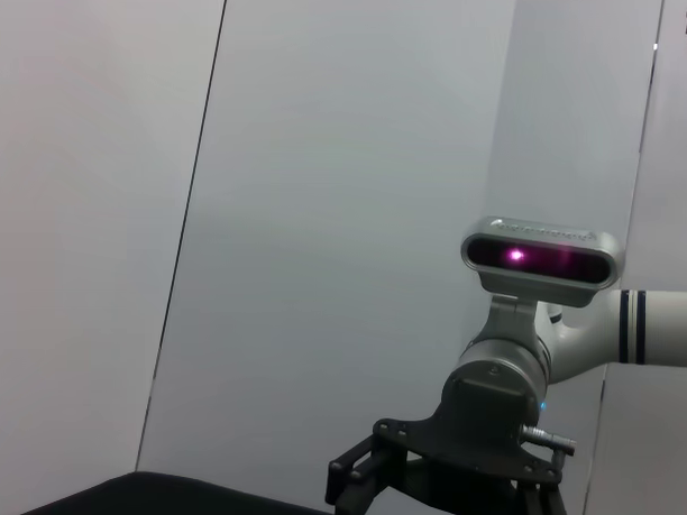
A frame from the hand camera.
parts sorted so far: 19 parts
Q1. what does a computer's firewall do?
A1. blocks unwanted network traffic

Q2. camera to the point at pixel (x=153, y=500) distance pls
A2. Its depth is about 32.2 in.

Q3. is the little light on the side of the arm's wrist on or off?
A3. it's on, glowing blue.

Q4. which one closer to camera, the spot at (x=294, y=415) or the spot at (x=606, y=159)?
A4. The spot at (x=294, y=415) is in front.

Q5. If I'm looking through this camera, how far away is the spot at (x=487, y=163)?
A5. I'd say 35.6 in.

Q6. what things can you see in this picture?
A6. a robot arm with a gripper and camera, pale wall panels, a black shape at the bottom

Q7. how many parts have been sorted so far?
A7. 19 parts

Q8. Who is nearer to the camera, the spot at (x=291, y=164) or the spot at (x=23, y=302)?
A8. The spot at (x=23, y=302) is nearer the lens.

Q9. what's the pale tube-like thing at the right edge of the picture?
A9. part of a robot arm

